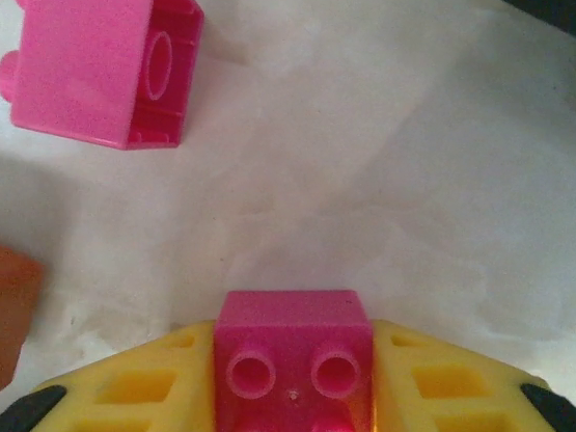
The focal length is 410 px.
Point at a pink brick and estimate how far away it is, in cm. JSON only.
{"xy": [292, 349], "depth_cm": 7.9}
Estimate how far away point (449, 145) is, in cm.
9.5
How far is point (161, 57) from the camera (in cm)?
7.4
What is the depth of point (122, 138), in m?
0.06
